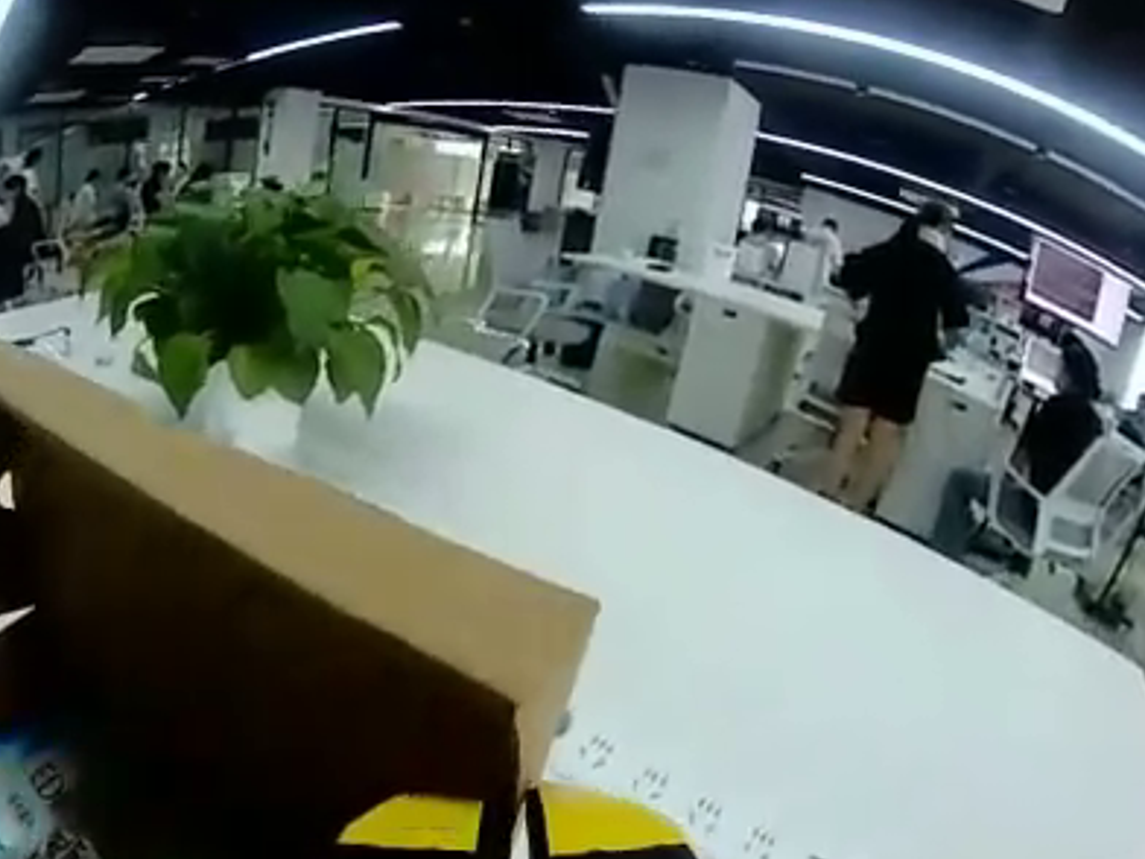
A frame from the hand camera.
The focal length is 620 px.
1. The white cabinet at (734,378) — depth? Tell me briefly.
It's about 2.820m away.
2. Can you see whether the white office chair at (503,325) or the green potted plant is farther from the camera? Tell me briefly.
The white office chair is the more distant one.
